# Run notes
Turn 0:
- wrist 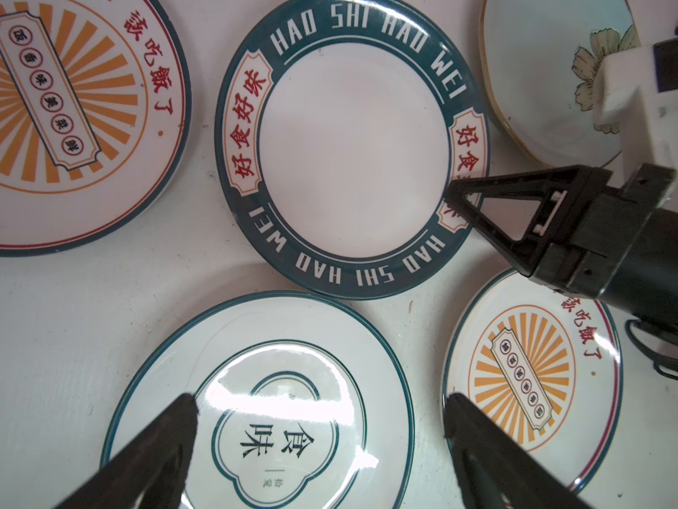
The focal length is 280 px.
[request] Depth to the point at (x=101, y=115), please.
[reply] Roughly 16.5 centimeters.
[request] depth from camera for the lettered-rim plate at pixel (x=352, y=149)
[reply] Maybe 22.1 centimeters.
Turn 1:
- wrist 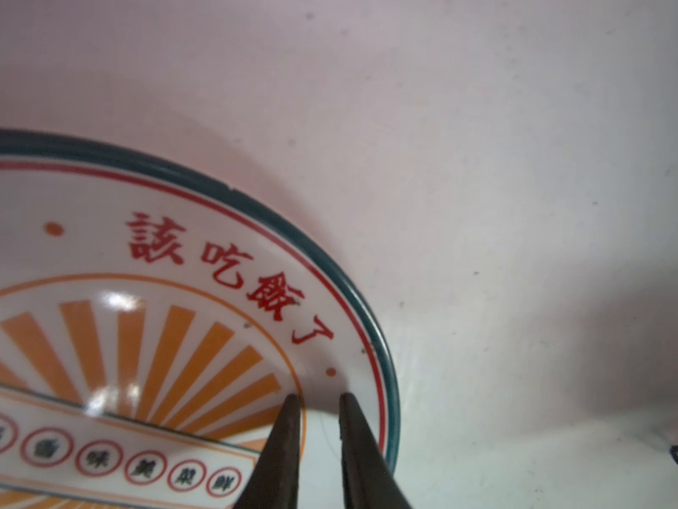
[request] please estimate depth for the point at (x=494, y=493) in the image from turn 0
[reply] 7.9 centimeters.
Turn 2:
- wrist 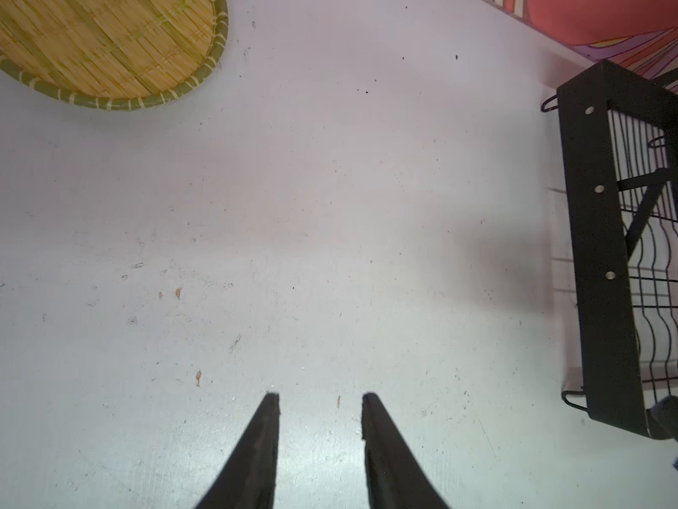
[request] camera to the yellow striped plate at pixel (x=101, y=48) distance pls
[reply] It's roughly 20.3 centimeters from the lens.
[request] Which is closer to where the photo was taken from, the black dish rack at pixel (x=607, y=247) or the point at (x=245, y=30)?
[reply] Pretty sure it's the point at (x=245, y=30).
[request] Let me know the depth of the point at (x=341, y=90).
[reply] It's roughly 29.7 centimeters from the lens.
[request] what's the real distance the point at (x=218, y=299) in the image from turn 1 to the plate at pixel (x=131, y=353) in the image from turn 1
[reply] Close to 2.6 centimeters.
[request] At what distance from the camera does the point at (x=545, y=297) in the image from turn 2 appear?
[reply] About 38.2 centimeters from the camera.
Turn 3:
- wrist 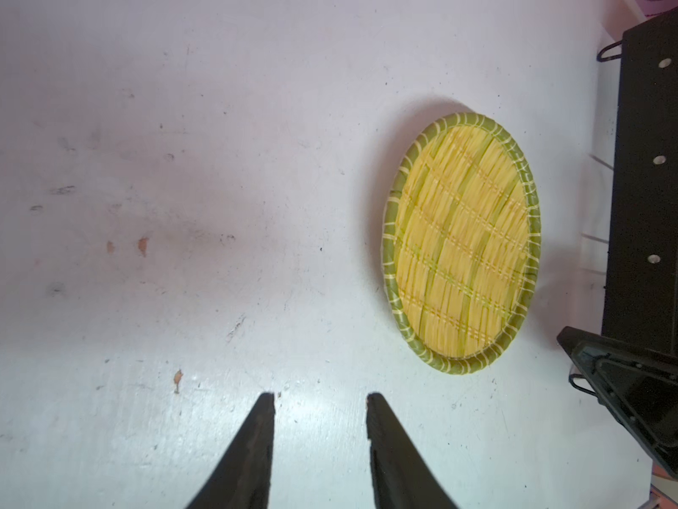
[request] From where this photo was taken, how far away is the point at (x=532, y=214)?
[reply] Depth: 26.4 centimeters.
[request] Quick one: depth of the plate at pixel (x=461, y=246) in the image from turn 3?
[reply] It's about 23.1 centimeters away.
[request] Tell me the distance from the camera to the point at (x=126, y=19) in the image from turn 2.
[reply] Approximately 21.4 centimeters.
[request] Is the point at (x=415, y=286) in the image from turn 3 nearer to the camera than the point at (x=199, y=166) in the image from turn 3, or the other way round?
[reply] It's the point at (x=199, y=166) in the image from turn 3.
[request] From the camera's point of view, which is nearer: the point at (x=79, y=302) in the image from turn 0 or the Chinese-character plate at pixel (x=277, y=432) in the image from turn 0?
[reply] Pretty sure it's the point at (x=79, y=302) in the image from turn 0.
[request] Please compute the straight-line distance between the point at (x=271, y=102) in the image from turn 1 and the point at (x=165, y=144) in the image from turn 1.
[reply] Approximately 2.9 centimeters.
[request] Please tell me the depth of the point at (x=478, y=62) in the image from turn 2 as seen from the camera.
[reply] It's about 38.7 centimeters away.
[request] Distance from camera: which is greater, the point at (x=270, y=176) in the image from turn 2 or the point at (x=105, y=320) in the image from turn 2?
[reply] That's the point at (x=270, y=176) in the image from turn 2.
